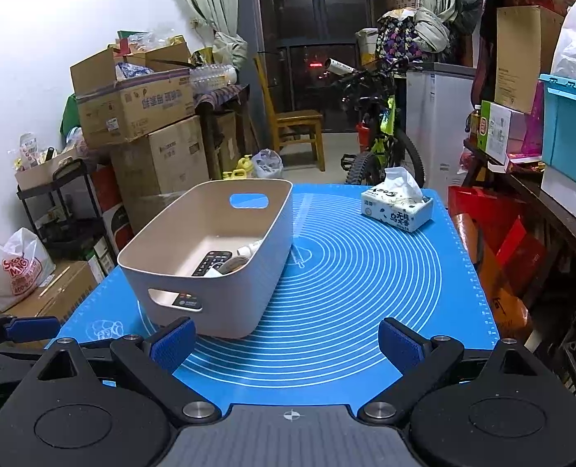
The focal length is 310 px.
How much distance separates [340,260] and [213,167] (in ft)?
3.964

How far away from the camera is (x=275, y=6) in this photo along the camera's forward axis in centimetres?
263.5

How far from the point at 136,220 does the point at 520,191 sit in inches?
59.74

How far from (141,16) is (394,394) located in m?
2.511

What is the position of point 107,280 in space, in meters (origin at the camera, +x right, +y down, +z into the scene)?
(-0.361, 0.090, 0.534)

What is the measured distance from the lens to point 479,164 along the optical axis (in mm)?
1157

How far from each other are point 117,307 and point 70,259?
34.47 inches

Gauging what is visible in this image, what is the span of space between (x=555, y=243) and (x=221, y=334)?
843 millimetres

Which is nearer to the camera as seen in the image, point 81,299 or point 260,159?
point 81,299

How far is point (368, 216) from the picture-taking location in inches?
26.08

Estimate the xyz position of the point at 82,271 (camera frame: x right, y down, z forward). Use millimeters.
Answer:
(-802, 136, 1001)

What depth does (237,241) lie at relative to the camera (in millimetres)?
612

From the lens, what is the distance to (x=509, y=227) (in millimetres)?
1004

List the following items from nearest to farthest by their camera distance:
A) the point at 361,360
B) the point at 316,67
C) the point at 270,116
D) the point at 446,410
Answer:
the point at 446,410 < the point at 361,360 < the point at 270,116 < the point at 316,67

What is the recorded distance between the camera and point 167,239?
19.86 inches

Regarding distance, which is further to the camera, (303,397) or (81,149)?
(81,149)

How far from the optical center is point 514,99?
2.741 feet

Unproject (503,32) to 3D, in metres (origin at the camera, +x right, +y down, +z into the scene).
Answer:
(0.822, -0.797, 0.772)

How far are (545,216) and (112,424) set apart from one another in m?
0.959

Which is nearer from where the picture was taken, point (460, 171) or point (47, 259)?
point (47, 259)

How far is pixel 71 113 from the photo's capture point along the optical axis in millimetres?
1170

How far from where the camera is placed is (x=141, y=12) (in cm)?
161.8

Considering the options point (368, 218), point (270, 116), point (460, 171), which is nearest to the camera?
point (368, 218)
